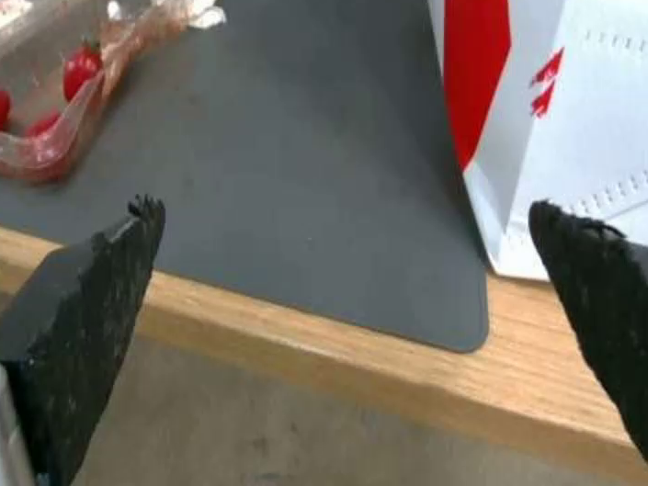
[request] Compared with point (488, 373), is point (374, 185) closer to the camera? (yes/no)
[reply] No.
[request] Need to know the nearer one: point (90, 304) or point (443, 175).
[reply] Point (90, 304).
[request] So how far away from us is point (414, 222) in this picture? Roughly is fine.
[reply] 11in.
